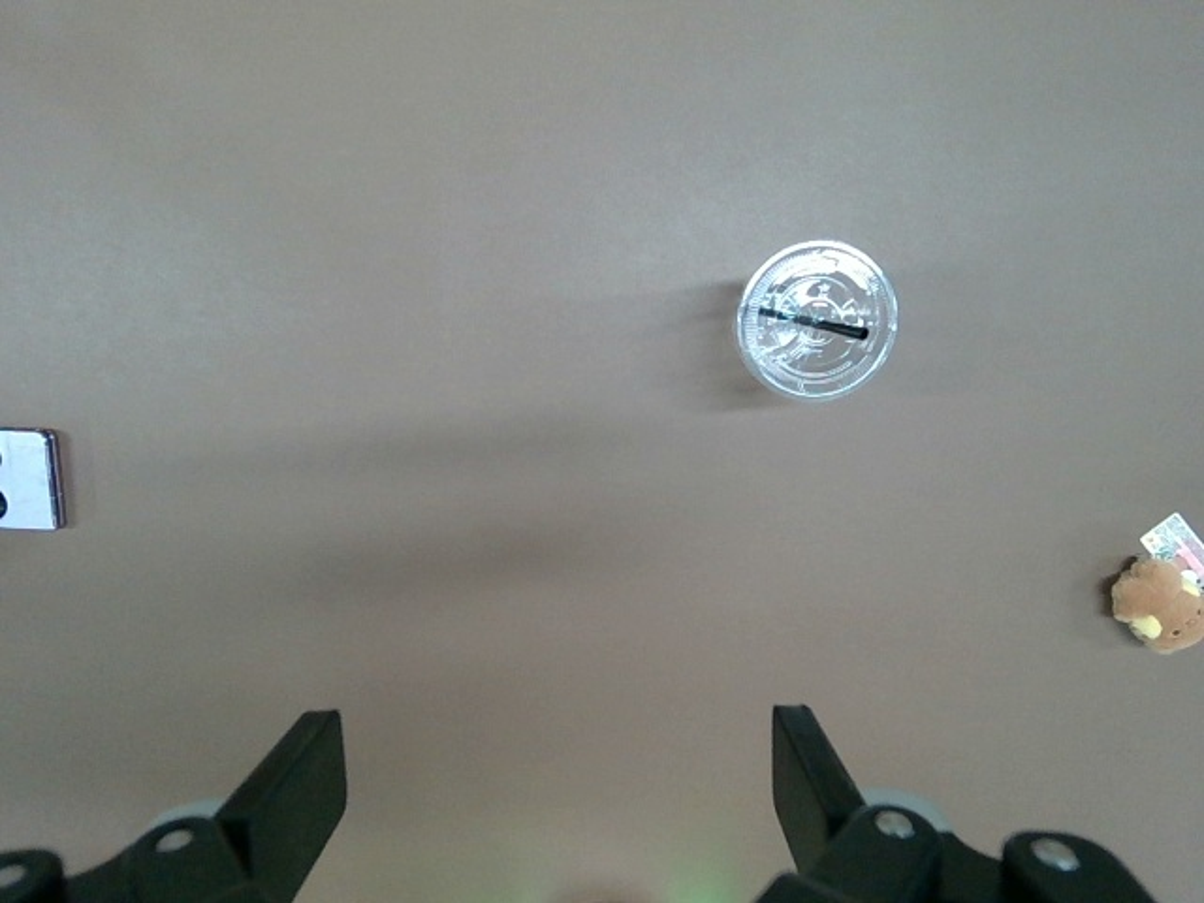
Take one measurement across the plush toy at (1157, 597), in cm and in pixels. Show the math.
Physical span ≈ 7.6 cm
Edges: (1157, 559), (1157, 651)
Apparent span = 651 - 559 = 92 px
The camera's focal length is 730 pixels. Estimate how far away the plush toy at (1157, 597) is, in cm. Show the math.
Depth = focal length · physical span / apparent span = 730 · 7.6 / 92 = 60.3 cm
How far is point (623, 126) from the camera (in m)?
0.559
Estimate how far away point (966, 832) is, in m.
0.665
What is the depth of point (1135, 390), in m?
0.583
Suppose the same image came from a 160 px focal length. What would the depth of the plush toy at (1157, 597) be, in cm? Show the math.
Depth = focal length · physical span / apparent span = 160 · 7.6 / 92 = 13.2 cm
